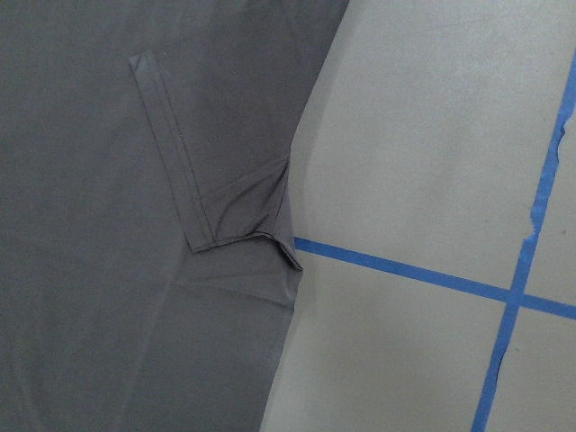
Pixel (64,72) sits 14.4 inches from the camera.
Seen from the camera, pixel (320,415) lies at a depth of 13.3 inches.
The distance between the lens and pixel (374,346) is 13.0 inches.
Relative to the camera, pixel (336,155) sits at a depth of 13.1 inches.
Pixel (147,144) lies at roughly 14.0 inches from the camera.
